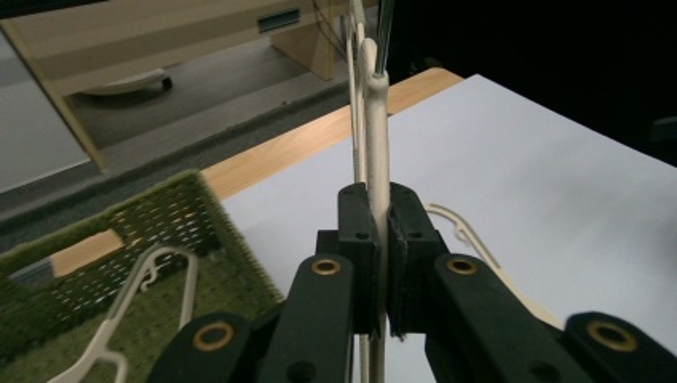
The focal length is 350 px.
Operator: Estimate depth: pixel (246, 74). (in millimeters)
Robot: Roughly 1898mm.
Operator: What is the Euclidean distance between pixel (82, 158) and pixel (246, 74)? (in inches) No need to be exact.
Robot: Roughly 36in.
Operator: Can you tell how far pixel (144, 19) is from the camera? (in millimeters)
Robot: Roughly 1192mm.
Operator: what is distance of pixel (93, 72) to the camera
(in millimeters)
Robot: Roughly 1190mm.
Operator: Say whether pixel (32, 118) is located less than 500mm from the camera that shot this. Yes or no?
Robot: No.
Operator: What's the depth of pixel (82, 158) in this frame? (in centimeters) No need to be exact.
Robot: Roughly 129cm.
